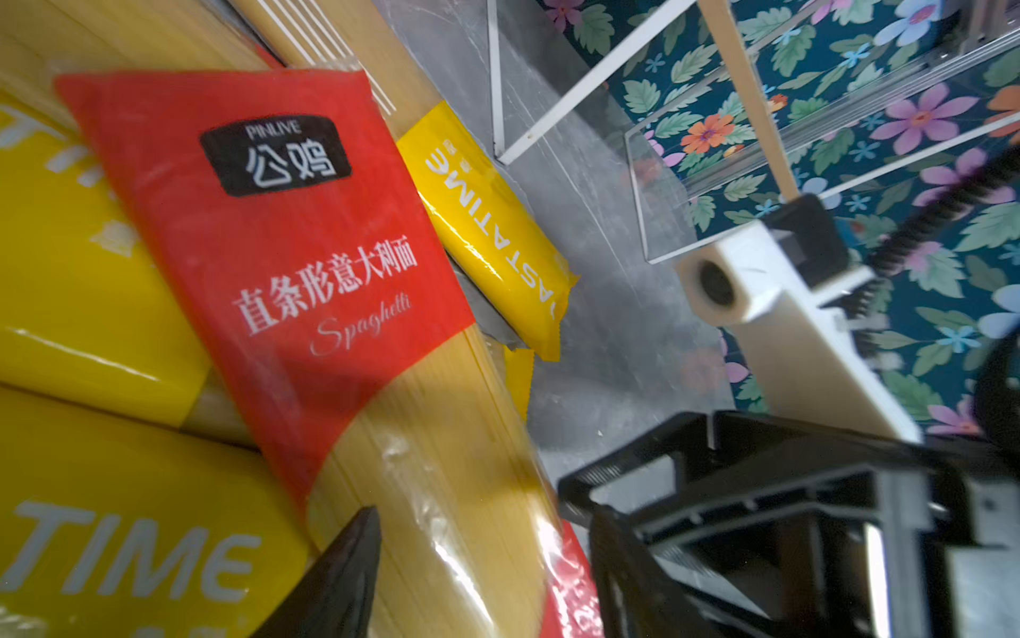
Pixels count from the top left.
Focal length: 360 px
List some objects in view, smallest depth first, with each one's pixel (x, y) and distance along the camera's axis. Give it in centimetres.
- yellow pasta package: [110, 526]; 8.9 cm
- yellow pasta package: [479, 220]; 21.3 cm
- yellow pasta package: [515, 367]; 21.9 cm

